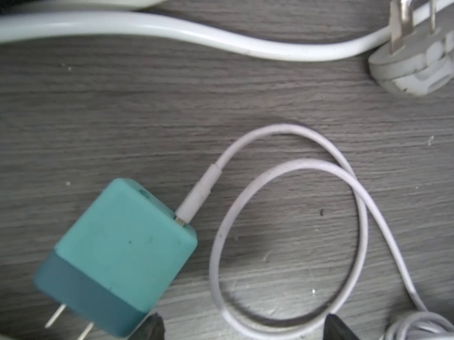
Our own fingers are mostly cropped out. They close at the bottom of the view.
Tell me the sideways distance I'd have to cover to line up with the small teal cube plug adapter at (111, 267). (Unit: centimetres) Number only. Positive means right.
-4.2

